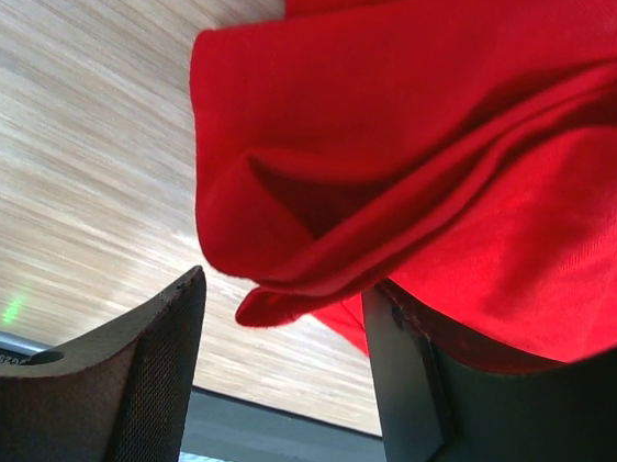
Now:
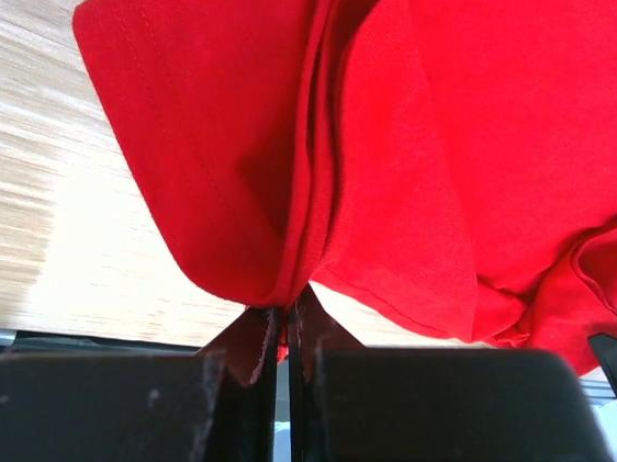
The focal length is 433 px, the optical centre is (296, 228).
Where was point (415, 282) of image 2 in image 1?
hidden
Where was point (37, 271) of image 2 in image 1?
[100, 307]
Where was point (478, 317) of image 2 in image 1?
hidden
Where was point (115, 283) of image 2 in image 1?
hidden
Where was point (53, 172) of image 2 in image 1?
[143, 227]
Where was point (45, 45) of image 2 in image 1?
[175, 114]
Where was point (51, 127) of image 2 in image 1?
[155, 188]
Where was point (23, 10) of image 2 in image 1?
[164, 79]
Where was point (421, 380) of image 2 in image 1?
on the gripper
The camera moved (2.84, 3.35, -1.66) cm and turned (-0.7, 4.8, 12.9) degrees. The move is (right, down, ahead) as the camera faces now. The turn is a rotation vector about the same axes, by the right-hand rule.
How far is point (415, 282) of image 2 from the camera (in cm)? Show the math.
Same point in image 1: hidden, so can't triangulate
Estimated depth ≈ 23.9 cm
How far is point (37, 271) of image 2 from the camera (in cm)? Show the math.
Same point in image 1: (100, 307)
Lens distortion: small
Without the rotation = (100, 307) rotated by (0.7, -4.8, -12.9) degrees = (79, 352)
Disparity in y = 352 - 271 = 81 px
Pixels from centre = 352 - 228 = 124 px
Depth = (focal length * move down - pixels from centre * move ahead) / disparity = (433 * 3.35 - 124 * (-1.66)) / 81 = (1450.55 - (-205.84)) / 81 = 1656.39 / 81 = 20.4 cm
